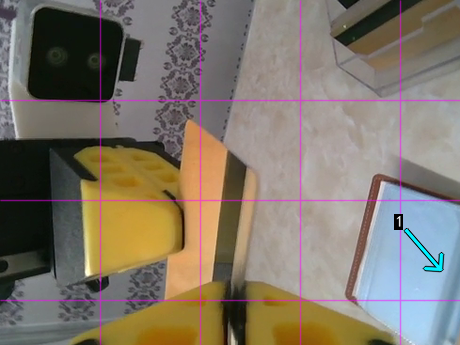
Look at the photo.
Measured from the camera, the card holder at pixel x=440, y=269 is twenty-three centimetres away.
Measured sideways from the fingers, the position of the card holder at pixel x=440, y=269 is thirteen centimetres right.
